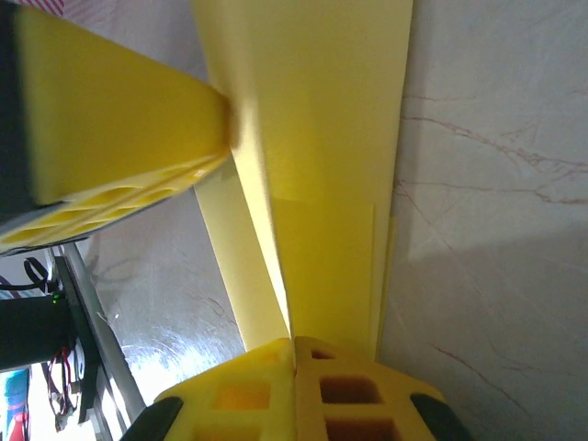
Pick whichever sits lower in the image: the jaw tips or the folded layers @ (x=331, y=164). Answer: the jaw tips
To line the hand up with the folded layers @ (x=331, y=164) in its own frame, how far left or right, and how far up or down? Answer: 0.9 centimetres to the right / 4.5 centimetres up
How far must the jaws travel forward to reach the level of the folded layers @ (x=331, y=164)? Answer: 2.0 centimetres
